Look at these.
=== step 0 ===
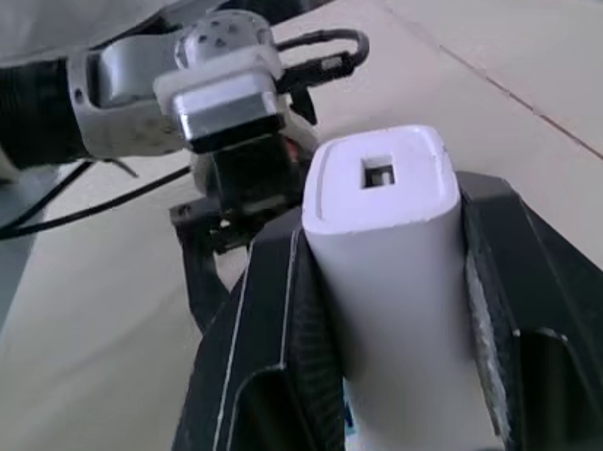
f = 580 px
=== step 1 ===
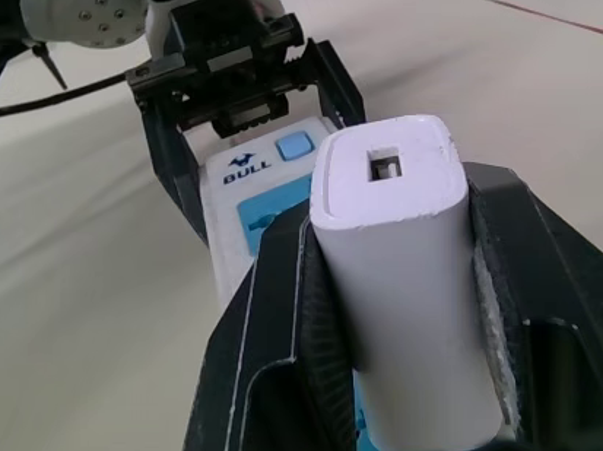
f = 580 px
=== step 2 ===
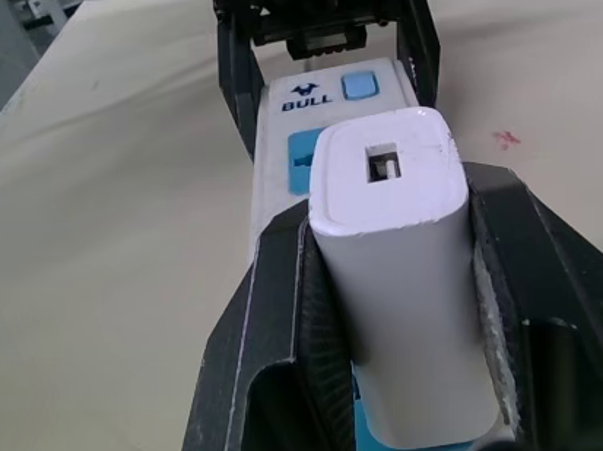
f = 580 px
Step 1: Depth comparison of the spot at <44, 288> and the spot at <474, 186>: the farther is the spot at <44, 288>.
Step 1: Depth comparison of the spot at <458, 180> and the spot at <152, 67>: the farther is the spot at <152, 67>.
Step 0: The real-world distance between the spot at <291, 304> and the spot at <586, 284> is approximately 3 centimetres.
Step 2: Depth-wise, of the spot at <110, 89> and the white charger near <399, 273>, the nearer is the white charger near <399, 273>.
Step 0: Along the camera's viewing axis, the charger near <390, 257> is 8 centimetres out.
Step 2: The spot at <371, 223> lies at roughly 8 centimetres from the camera.
